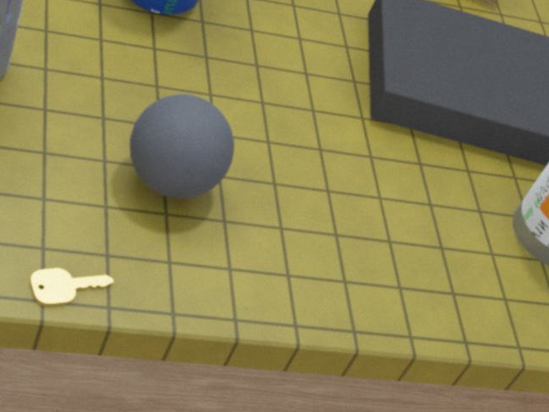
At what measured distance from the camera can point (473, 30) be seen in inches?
38.17

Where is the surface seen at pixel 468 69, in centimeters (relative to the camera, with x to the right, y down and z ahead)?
(14.9, -10.5, 93.3)

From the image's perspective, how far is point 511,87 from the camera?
0.935 m

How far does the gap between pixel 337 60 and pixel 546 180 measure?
0.195 metres

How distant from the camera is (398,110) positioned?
0.897 m

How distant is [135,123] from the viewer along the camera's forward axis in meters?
0.766

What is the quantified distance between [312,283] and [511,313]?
0.469ft

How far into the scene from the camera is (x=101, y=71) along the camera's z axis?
84.6 centimetres

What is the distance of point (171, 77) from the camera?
865 mm

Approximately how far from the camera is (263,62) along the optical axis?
908mm

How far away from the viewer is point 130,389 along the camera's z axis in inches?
58.24

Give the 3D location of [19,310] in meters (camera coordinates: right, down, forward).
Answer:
(-0.147, 0.060, 0.695)

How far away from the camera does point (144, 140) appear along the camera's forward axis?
2.459 feet

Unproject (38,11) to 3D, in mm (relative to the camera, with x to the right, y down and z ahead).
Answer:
(-169, -139, 866)
